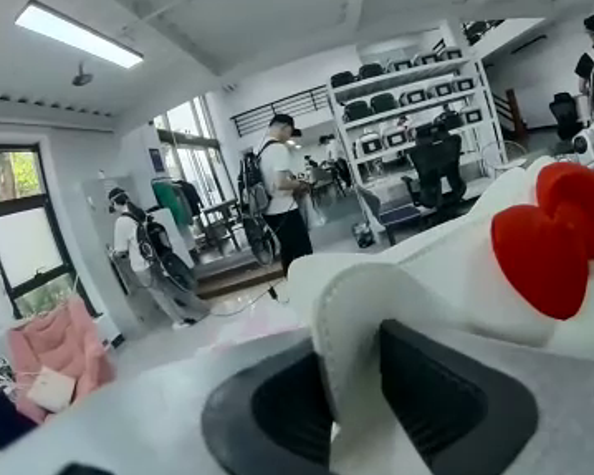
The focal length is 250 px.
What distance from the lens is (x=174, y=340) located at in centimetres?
255.1

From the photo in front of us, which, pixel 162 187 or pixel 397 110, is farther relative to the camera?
pixel 162 187

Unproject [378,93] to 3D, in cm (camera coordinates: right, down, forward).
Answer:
(98.6, -185.9, 275.5)

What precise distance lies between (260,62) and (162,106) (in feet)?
5.18

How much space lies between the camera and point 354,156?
9.338 ft

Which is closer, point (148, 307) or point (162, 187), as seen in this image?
point (148, 307)

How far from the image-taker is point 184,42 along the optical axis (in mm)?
2191

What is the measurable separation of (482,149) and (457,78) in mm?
1103

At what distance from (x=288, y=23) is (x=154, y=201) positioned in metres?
3.26

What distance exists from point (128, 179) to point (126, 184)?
86mm

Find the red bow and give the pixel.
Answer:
(561, 240)

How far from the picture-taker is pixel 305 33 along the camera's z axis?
2.78 metres

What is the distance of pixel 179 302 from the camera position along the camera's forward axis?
2801 millimetres

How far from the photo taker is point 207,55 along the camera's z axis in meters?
2.72

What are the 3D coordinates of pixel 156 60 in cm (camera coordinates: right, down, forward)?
(-177.5, -197.4, 243.8)

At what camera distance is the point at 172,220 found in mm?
3784

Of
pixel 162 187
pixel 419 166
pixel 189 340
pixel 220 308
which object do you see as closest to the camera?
pixel 419 166

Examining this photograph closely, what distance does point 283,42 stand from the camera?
9.359 feet
